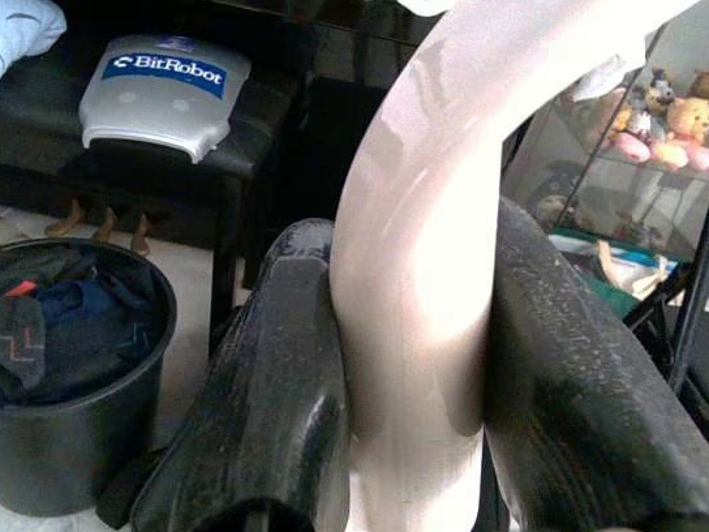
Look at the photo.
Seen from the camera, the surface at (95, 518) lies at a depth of 27.6 inches.
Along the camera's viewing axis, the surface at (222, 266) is 28.4 inches out.
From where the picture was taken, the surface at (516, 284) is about 2.6 inches away.
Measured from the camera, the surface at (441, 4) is 21.9 inches away.
